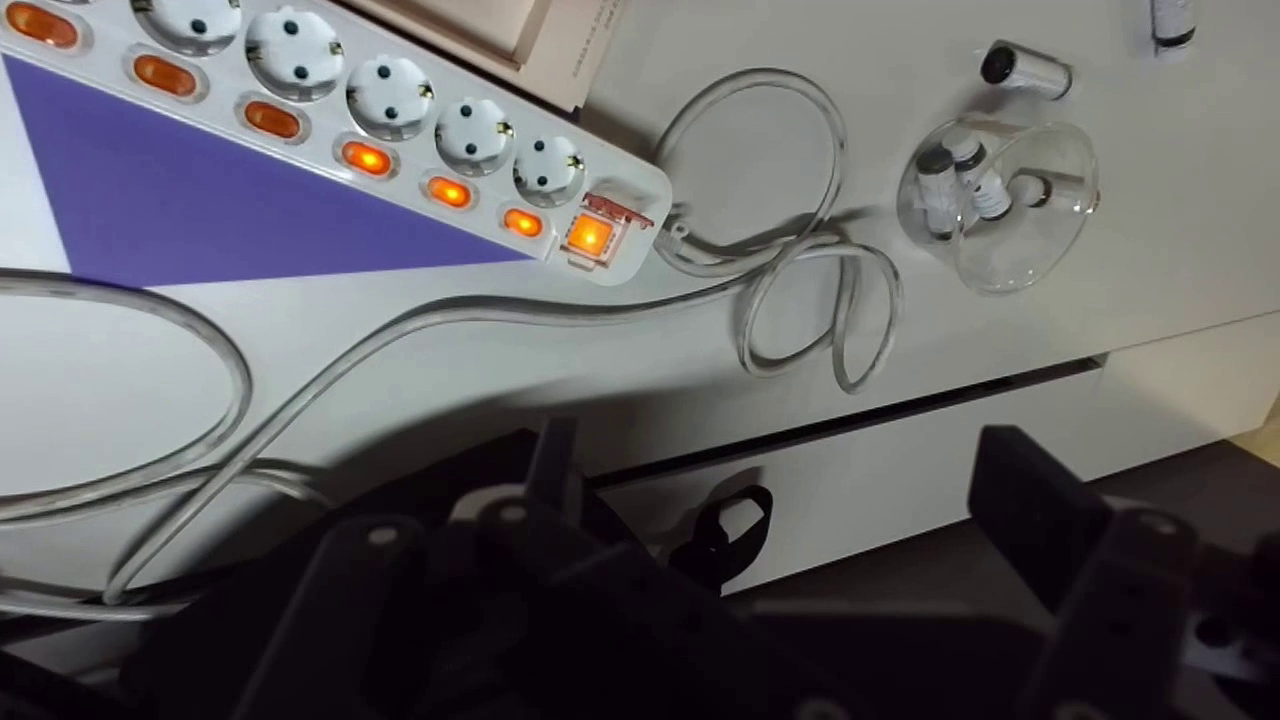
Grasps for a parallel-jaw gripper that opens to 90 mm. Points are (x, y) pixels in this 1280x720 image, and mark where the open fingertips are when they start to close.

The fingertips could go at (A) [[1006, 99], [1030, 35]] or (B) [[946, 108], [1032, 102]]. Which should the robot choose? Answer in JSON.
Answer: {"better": "A", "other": "finger_hits_object"}

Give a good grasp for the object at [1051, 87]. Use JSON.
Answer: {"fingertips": [[1009, 103], [1036, 35]]}

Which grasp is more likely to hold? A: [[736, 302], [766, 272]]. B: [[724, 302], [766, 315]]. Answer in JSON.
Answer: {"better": "B", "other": "finger_hits_object"}

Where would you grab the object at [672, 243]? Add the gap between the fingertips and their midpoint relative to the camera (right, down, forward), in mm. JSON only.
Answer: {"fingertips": [[718, 292], [775, 307]], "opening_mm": 52, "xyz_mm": [73, -45, 518]}

